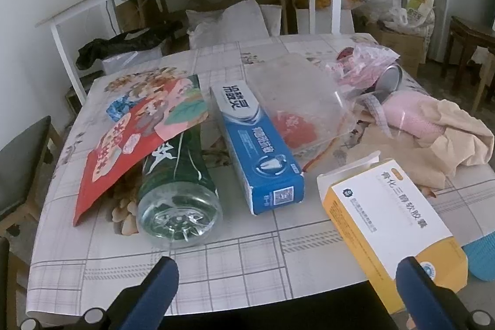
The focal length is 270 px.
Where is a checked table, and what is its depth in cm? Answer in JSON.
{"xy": [240, 265], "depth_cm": 21.9}
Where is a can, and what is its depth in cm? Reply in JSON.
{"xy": [391, 78], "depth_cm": 35.8}
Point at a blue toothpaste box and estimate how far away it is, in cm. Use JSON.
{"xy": [255, 144], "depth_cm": 24.9}
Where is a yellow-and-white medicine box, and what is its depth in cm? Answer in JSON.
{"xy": [394, 224], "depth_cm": 20.2}
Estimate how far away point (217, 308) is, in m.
0.196
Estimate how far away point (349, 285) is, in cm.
20.5
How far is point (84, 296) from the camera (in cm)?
19.1
